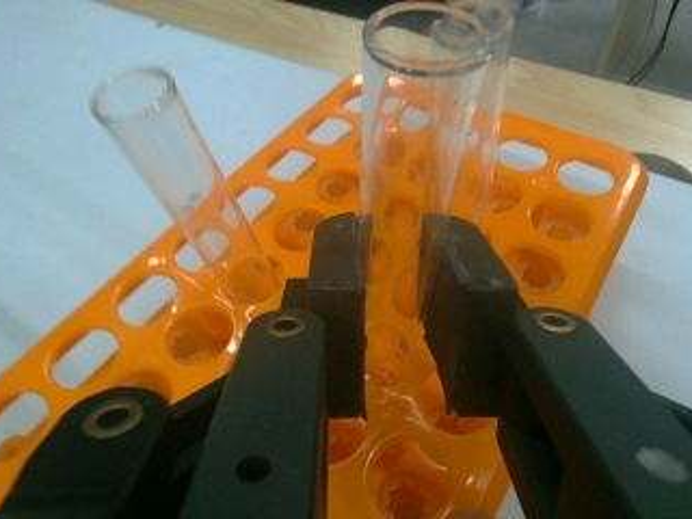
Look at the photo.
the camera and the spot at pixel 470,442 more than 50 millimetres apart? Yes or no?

yes

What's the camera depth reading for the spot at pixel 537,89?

It's about 299 millimetres away.

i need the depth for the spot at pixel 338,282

79 millimetres or so.

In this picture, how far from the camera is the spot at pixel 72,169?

Maybe 261 millimetres.

